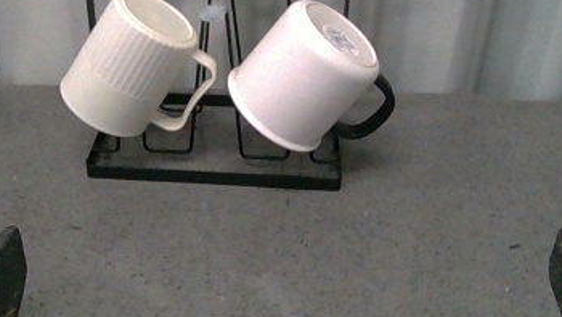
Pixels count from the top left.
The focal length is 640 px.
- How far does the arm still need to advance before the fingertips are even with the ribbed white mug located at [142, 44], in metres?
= 0.363
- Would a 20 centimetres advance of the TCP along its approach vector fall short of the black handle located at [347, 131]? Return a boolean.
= True
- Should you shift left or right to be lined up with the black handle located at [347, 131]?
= right
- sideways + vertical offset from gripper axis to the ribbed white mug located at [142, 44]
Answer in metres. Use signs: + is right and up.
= (-0.070, -0.136)
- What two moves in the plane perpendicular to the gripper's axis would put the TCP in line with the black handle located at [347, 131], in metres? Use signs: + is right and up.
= (0.096, -0.223)
